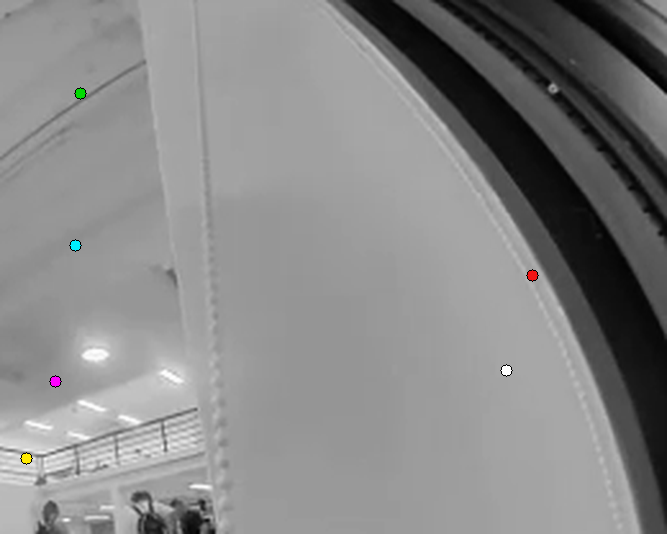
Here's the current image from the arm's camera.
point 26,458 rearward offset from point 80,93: 1.7 metres
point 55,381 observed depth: 2.9 metres
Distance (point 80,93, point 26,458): 4.0 metres
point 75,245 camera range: 1.8 metres
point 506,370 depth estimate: 0.2 metres
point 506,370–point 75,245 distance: 2.2 metres
